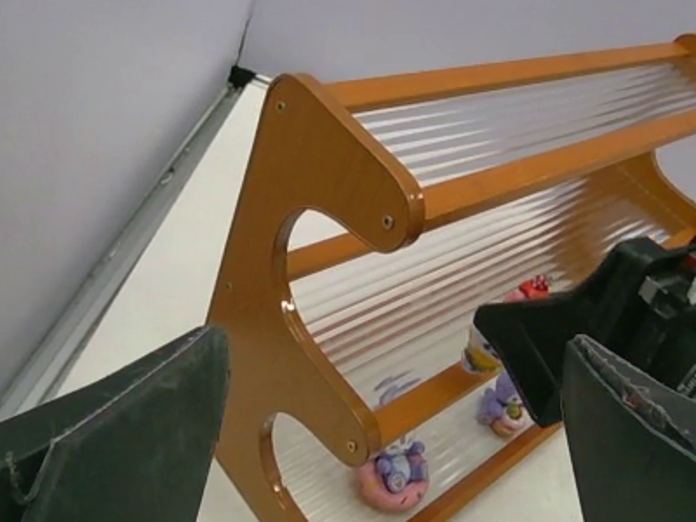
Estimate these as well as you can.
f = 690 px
deeper object, the surface at 66,286 vs the surface at 207,207 = surface at 207,207
depth gap the surface at 7,369 vs the surface at 53,138 (m) = 0.09
depth of the surface at 181,240 (m) = 0.66
estimated depth of the surface at 679,268 (m) = 0.27
sensor-to-surface at 40,287 distance (m) = 0.53
range the surface at 207,207 to the surface at 40,287 (m) = 0.20
spatial distance the surface at 679,268 to the surface at 181,240 (m) = 0.48
